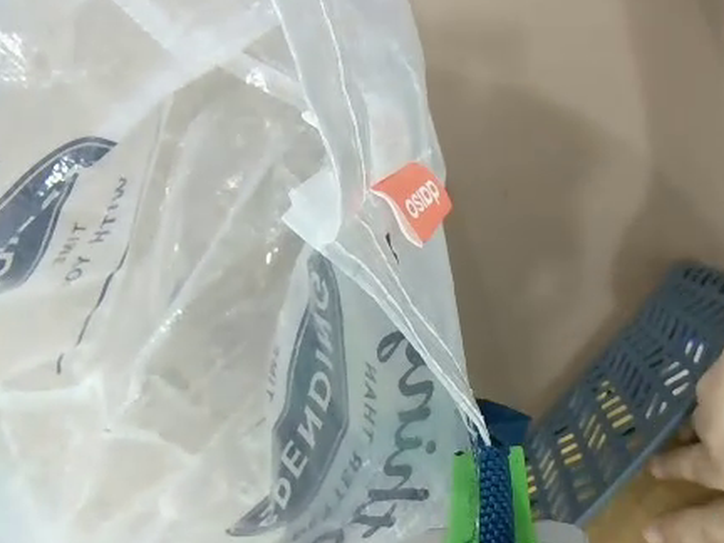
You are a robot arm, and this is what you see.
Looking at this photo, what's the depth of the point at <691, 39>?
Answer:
31.2 cm
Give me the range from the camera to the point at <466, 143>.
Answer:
34.8 cm
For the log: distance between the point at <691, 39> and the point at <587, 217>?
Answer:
13.0 cm
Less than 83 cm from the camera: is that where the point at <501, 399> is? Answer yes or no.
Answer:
yes
